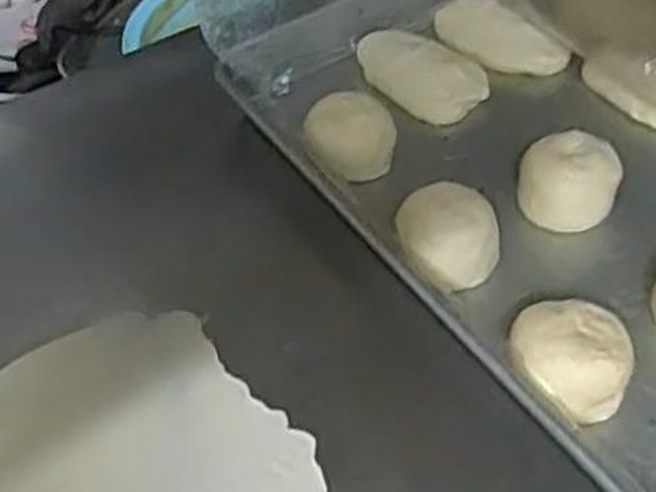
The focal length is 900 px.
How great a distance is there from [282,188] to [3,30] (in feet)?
4.56

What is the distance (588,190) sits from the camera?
1.964 feet

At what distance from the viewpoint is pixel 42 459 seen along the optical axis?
54.9cm

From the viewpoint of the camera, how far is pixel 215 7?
2.355 feet

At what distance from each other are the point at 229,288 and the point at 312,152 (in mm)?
227

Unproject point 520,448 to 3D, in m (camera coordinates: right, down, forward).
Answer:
(0.110, 0.116, 0.516)

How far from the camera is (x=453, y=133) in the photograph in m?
0.70

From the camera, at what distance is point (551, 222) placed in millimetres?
615

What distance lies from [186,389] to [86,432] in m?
0.07

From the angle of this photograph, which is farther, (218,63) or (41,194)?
(41,194)

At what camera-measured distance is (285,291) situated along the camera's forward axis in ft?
2.74

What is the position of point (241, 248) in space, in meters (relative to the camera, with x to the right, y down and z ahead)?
(-0.080, 0.002, 0.831)

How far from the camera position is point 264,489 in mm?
517

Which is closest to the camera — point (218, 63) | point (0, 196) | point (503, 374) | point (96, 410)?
point (503, 374)

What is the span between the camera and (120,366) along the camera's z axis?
58.4cm

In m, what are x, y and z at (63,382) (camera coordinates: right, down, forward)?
(-0.170, 0.088, 0.583)

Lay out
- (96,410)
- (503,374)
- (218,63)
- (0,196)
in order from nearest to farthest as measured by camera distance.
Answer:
(503,374)
(96,410)
(218,63)
(0,196)

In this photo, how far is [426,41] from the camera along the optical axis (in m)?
0.73

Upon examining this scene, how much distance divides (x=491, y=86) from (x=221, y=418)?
360 mm

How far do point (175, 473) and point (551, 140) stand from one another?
0.33m

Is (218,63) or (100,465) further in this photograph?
(218,63)

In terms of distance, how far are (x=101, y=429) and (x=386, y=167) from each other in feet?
0.90
